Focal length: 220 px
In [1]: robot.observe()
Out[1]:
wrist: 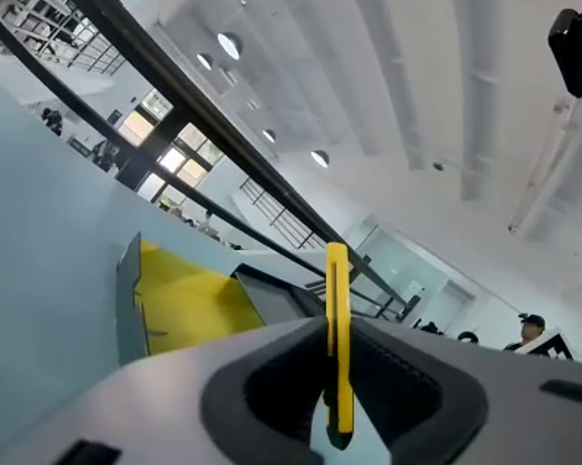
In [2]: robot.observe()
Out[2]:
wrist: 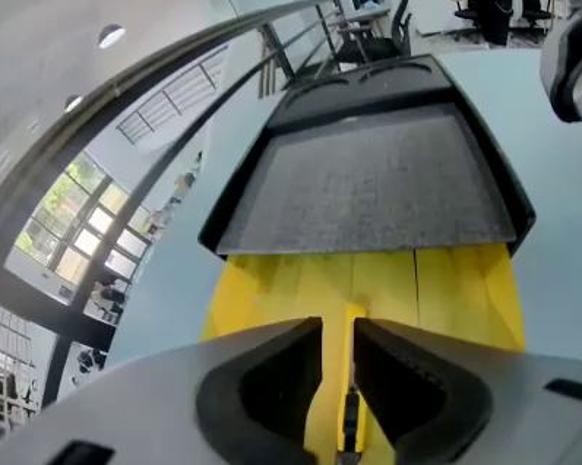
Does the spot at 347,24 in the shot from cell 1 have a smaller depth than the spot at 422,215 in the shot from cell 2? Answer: No
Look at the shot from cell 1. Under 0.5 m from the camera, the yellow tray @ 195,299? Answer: Yes
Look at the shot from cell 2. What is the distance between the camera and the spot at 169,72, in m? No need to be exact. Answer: 0.5 m
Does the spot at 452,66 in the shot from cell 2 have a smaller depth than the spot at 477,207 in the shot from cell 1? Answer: Yes
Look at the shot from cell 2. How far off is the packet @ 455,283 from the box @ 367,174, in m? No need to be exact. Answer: 0.1 m
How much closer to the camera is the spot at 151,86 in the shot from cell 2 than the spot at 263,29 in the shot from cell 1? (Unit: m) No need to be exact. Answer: 3.1 m
